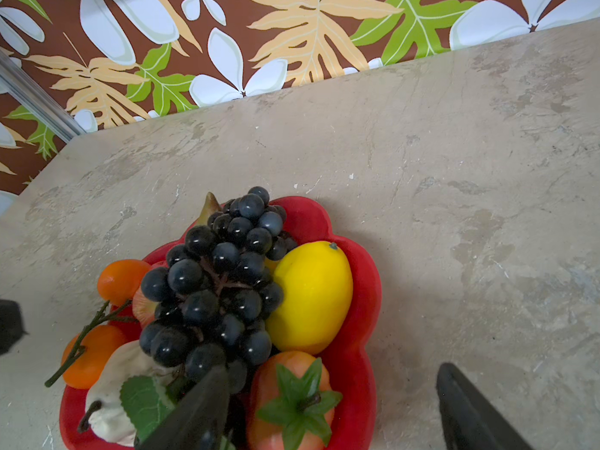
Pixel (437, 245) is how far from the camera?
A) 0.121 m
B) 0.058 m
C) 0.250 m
C

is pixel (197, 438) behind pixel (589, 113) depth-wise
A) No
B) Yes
A

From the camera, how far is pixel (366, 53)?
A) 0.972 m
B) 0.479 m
B

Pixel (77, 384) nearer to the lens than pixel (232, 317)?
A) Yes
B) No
B

